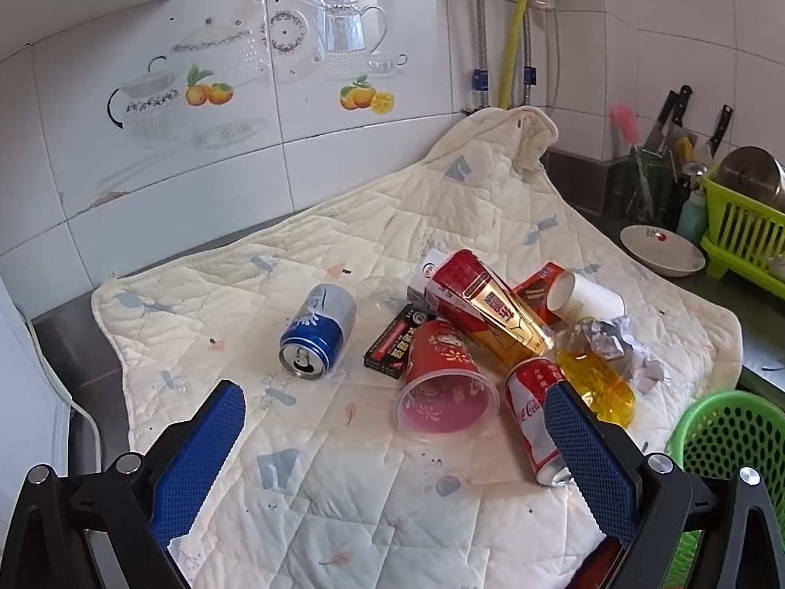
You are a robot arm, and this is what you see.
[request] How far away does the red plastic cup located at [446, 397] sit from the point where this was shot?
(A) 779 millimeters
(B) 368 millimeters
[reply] B
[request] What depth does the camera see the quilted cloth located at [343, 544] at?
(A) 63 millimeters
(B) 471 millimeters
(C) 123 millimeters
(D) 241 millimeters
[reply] D
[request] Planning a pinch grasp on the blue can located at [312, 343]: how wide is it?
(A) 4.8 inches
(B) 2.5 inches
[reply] B
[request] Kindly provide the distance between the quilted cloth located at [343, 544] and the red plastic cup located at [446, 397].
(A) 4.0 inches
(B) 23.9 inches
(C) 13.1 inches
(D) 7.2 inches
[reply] D
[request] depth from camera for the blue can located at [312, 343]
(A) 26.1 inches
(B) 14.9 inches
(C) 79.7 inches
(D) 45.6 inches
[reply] B
